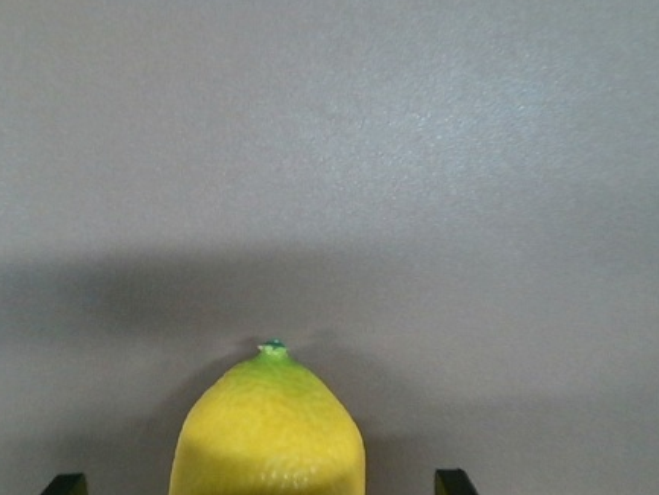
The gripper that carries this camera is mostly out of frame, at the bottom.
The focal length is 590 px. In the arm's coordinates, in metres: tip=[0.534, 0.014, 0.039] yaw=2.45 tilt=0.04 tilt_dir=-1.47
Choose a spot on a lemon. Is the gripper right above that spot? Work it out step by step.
Lemon: at (270, 492)
Where the gripper would land: (263, 480)
Error right in the image ≈ 0.003 m
Error up in the image ≈ 0.001 m
Image right, in the arm's axes = (cos(yaw), sin(yaw)) = (cos(2.45), sin(2.45)) = (-0.770, 0.638)
Image up, in the arm's axes = (-sin(yaw), cos(yaw)) = (-0.638, -0.770)
Move = error right × image right + error up × image up = 0.003 × (-0.770, 0.638) + 0.001 × (-0.638, -0.770) = (-0.003, 0.001) m
Goal = tip + move = (0.534, 0.014) + (-0.003, 0.001) = (0.531, 0.015) m
Length of the move = √((-0.003)² + 0.001²) = 0.003 m
Lined up (within 0.02 m)? 0.003 < 0.02, so yes
